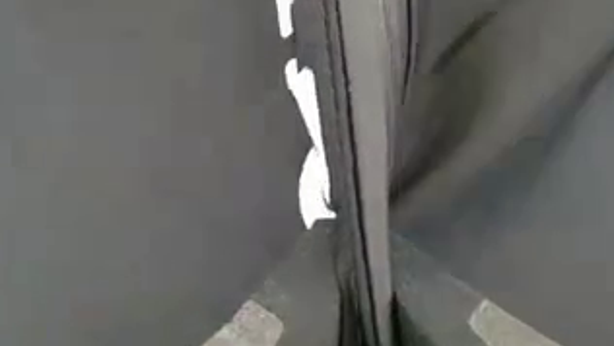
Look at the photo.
is pixel (x=572, y=306) closer than 400mm to the camera
Reply YES or NO.
YES.
Pixel (x=488, y=181) is less than 490mm from camera, true? Reply YES or NO.
YES.
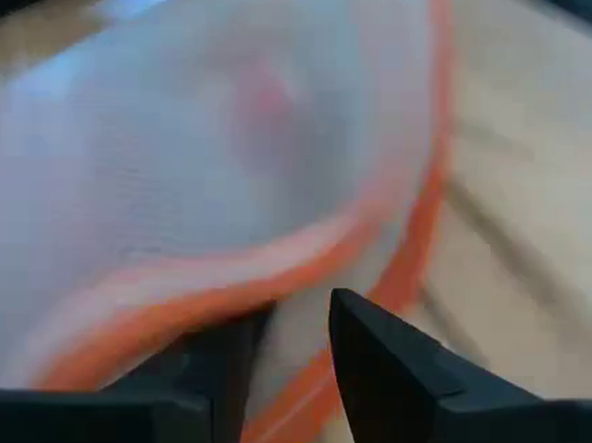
is pixel (x=425, y=114) closer than 110mm to the camera
Reply YES or NO.
NO.
Pixel (x=328, y=58) is less than 100mm from camera, true? Reply YES or NO.
NO.
